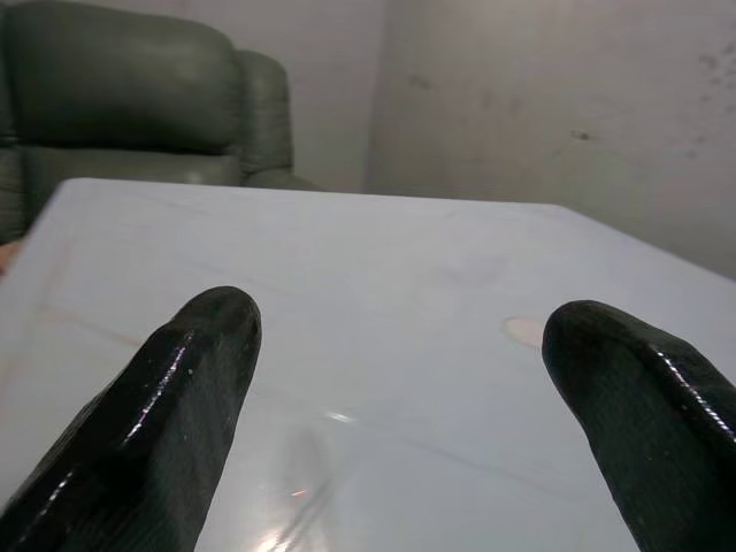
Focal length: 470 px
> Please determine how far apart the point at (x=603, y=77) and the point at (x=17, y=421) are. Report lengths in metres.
0.987 metres.
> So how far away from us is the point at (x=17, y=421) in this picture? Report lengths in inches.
8.8 inches.
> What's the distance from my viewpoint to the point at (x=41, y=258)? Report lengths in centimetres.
37.3 centimetres.
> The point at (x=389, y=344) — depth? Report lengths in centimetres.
33.4 centimetres.
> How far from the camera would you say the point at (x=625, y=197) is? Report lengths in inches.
33.8 inches.
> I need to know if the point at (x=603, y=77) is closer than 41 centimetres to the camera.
No.
